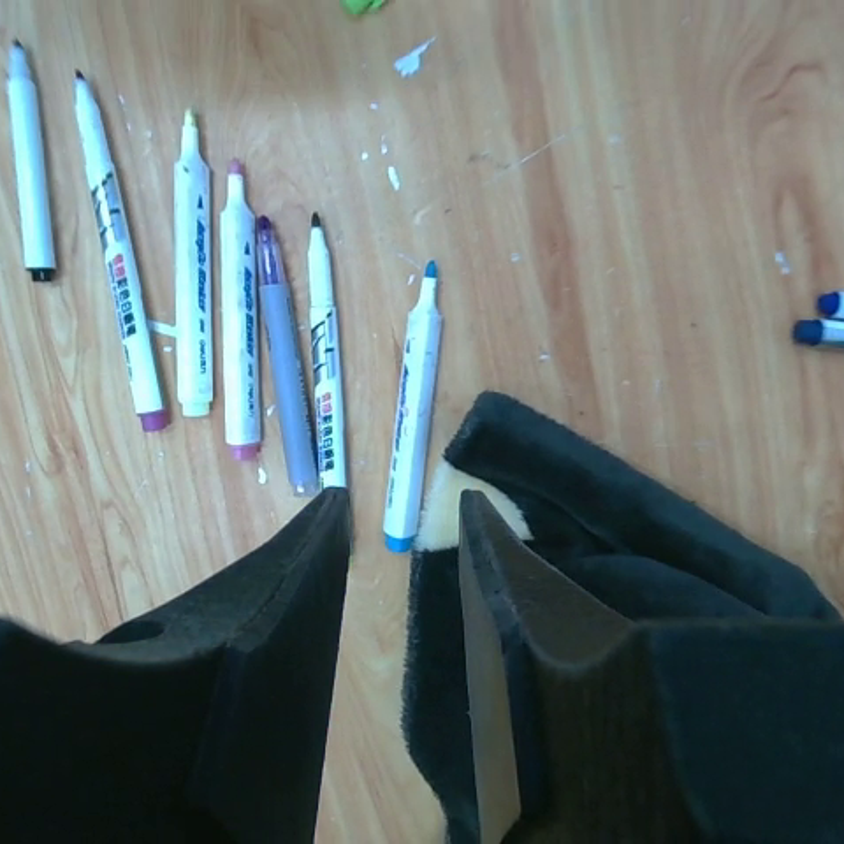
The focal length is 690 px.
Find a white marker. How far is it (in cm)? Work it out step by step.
Position in the image: (424, 324)
Edge pixels: (397, 551), (432, 261)
Apparent span = √((432 − 397)² + (551 − 261)²) = 292 px
Real span ≈ 11.1 cm
Distance from the camera = focal length × real span / apparent span = 690 × 11.1 / 292 = 26.2 cm
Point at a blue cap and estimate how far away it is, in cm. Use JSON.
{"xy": [807, 329], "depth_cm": 25.9}
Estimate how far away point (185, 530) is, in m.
0.273
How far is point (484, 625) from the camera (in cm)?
8.9
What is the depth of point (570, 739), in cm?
5.2
